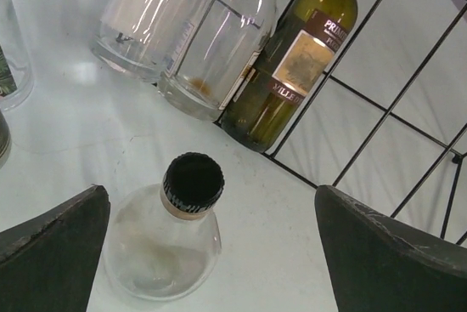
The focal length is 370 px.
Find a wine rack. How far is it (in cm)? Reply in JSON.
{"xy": [459, 158], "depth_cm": 57.2}
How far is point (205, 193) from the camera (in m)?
0.17
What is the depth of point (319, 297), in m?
0.42
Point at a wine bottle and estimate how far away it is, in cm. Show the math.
Location: (317, 22)
Edges: (279, 23), (332, 57)
Apparent size = sqrt((332 - 279)**2 + (57 - 23)**2) = 63 px
Real size ~ 7.1 cm
Distance = focal length * real size / apparent size = 370 * 7.1 / 63 = 41.7 cm
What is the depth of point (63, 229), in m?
0.11
